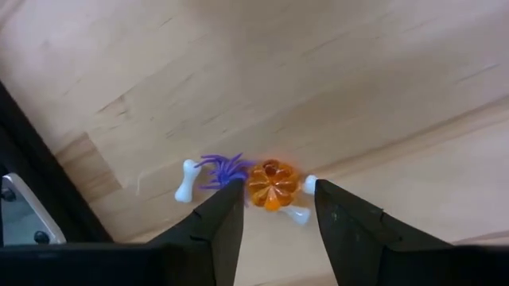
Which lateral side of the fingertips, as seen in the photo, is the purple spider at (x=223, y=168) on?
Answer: left
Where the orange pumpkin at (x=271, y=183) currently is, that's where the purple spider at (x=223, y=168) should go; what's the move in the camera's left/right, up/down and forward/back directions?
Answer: right 2.4 centimeters / down 0.5 centimeters / back 1.7 centimeters
